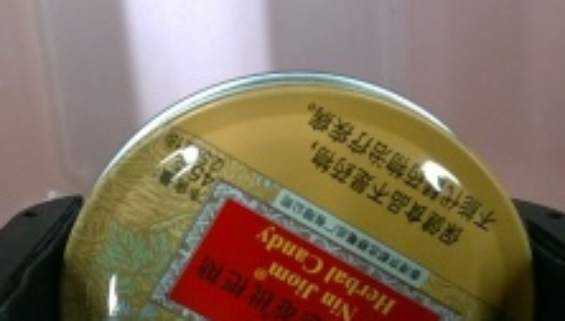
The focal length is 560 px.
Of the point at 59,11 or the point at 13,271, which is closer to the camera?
the point at 13,271

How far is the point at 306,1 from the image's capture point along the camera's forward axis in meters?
0.23

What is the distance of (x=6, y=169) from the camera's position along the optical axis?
223 mm

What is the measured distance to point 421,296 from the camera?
0.231 ft

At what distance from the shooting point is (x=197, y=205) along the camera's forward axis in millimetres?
67

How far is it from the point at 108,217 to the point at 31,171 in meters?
0.18

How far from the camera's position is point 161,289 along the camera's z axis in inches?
2.70

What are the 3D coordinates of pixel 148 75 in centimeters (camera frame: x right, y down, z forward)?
(-5.5, -3.5, 22.4)

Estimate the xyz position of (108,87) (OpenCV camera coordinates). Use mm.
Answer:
(-71, -30, 222)

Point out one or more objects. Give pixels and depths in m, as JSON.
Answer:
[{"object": "red label", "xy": [296, 299], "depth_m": 0.069}]

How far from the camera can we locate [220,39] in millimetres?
225

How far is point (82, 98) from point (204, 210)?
0.569ft

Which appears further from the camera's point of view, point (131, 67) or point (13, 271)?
point (131, 67)

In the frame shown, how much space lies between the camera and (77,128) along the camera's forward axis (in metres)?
0.22

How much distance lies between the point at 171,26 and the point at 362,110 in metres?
0.17

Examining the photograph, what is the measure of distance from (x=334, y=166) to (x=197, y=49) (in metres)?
0.17

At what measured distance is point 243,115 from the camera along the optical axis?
6.5cm
